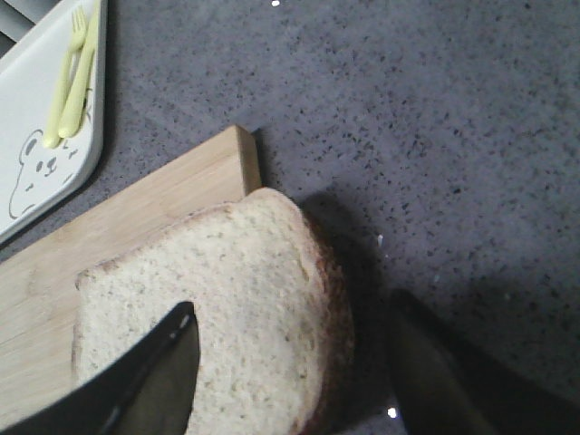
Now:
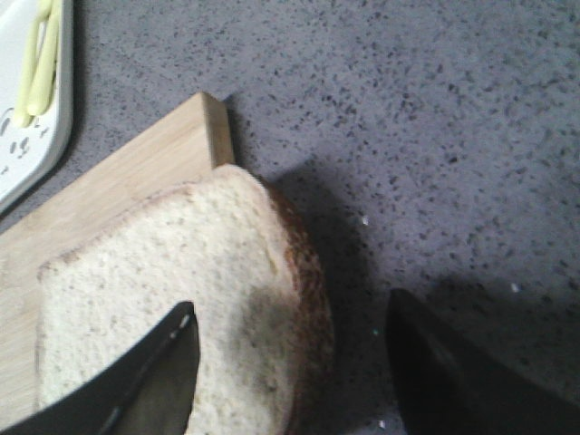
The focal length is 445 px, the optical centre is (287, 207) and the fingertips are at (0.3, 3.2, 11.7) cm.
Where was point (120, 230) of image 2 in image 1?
[161, 242]
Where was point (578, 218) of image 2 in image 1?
[559, 241]
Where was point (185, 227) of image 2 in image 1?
[224, 239]
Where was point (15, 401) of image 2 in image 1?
[39, 400]
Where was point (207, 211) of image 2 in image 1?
[246, 226]
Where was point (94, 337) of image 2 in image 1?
[133, 336]
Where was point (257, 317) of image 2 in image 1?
[290, 316]
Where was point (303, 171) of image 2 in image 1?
[324, 196]
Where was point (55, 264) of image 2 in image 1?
[94, 272]
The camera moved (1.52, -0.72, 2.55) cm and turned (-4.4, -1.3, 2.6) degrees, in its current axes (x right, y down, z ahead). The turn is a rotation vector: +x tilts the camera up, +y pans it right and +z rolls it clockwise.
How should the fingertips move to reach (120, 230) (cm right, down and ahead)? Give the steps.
Same point in image 1: (161, 242)
Lens distortion: small
With the camera's turn undone = (161, 242) rotated by (4.4, 1.3, -2.6) degrees = (173, 213)
Disparity in x = 173 - 120 = 53 px
Pixels from centre = 173 - 287 = -114 px
Depth = (focal length × move right - pixels from centre × move ahead) / disparity = (445 × 1.52 - (-114) × 2.55) / 53 = (676.4 - (-290.7)) / 53 = 967.1 / 53 = 18.2 cm
Right of the camera = (x - centre x) × depth / focal length = (120 - 287) × 18.2 / 445 = -6.8 cm
Down from the camera = (y - centre y) × depth / focal length = (230 - 207) × 18.2 / 445 = 0.9 cm
Offset = (right, down, depth) - fingertips = (-6.8, 0.9, 18.2) - (0.3, 3.2, 11.7) = (-7.1, -2.3, 6.5) cm
If I closed now, would that point be between the fingertips? no
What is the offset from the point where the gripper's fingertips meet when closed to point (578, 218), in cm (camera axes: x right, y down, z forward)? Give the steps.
Same point in image 1: (559, 241)
Lens distortion: small
With the camera's turn undone = (559, 241) rotated by (4.4, 1.3, -2.6) degrees = (573, 194)
Disparity in y = 194 - 218 = -24 px
Pixels from centre = 194 - 207 = -13 px
Depth = (focal length × move down - pixels from centre × move ahead) / disparity = (445 × (-0.72) - (-13) × 2.55) / (-24) = (-320.4 - (-33.15)) / (-24) = -287.25 / (-24) = 12.0 cm
Right of the camera = (x - centre x) × depth / focal length = (578 - 287) × 12.0 / 445 = 7.8 cm
Down from the camera = (y - centre y) × depth / focal length = (218 - 207) × 12.0 / 445 = 0.3 cm
Offset = (right, down, depth) - fingertips = (7.8, 0.3, 12.0) - (0.3, 3.2, 11.7) = (7.5, -2.9, 0.3) cm
If I closed now, would that point be between the fingertips? no
